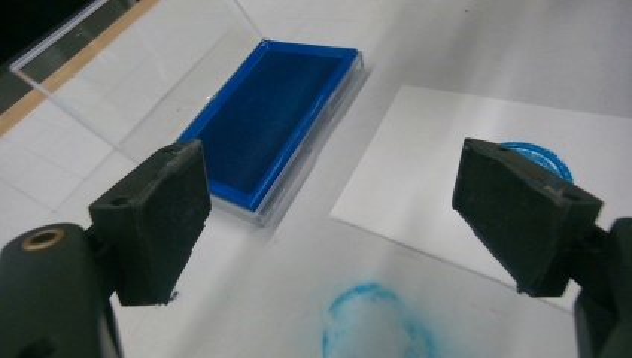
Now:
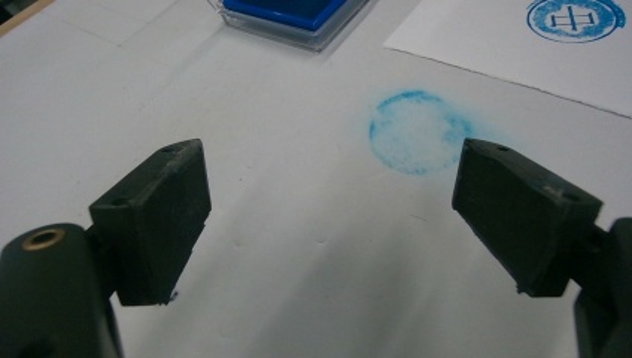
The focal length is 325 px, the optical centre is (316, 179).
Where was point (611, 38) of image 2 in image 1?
hidden
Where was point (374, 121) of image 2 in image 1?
[327, 331]
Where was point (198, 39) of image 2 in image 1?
hidden
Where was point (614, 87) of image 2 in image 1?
hidden
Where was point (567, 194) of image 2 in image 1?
on the gripper
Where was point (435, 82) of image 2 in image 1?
[389, 270]
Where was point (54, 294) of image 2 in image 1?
on the gripper
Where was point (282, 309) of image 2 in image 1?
out of view
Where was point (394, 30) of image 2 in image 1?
[340, 193]
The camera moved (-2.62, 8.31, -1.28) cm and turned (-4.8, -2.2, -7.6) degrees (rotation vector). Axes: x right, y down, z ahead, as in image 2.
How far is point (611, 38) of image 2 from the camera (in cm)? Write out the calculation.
Same point in image 1: hidden, so can't triangulate
Depth ≈ 15.5 cm
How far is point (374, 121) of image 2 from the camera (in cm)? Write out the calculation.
Same point in image 1: (327, 331)
Lens distortion: small
Without the rotation = (327, 331) rotated by (4.8, 2.2, 7.6) degrees = (321, 300)
Parallax in y = 300 − 121 = 179 px
Pixels from centre = 300 − 179 = 121 px
Depth = (focal length × move down − pixels from centre × move ahead) / parallax = (325 × 8.31 − 121 × (-1.28)) / 179 = (2700.75 − (-154.88)) / 179 = 2855.63 / 179 = 16.0 cm
